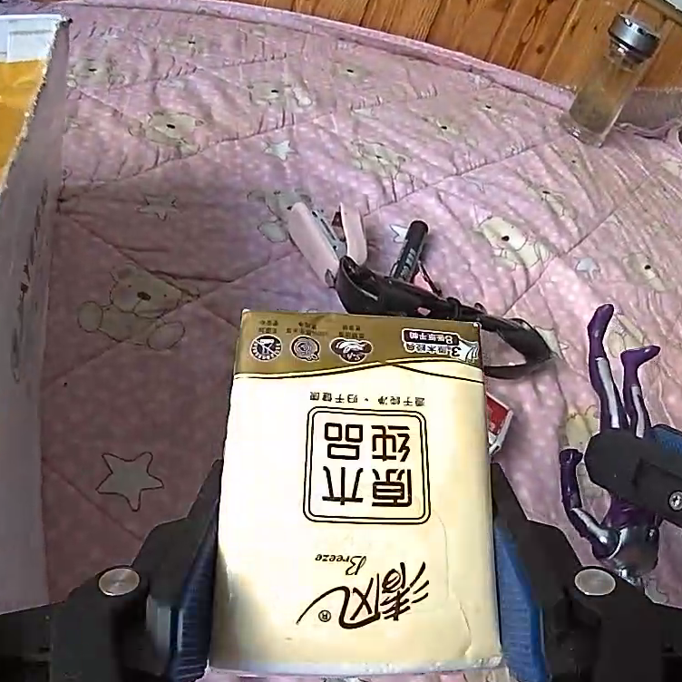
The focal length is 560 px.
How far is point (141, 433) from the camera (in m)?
0.236
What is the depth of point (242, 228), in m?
0.348
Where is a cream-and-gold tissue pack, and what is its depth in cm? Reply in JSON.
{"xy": [354, 560], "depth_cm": 9.0}
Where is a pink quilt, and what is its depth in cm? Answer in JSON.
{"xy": [212, 114], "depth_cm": 43.2}
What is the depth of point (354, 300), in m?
0.271
